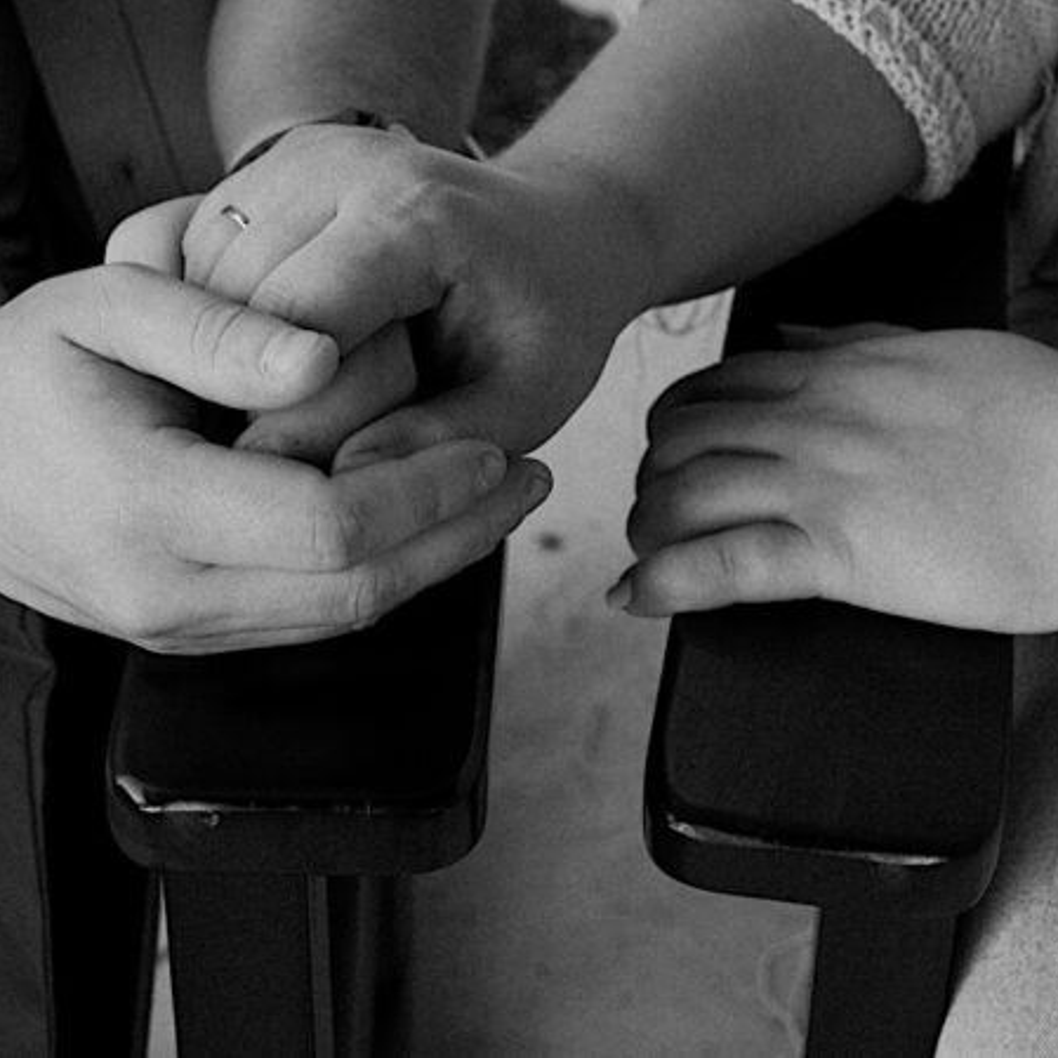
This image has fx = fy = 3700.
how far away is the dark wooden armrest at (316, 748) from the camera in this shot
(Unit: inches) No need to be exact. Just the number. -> 42
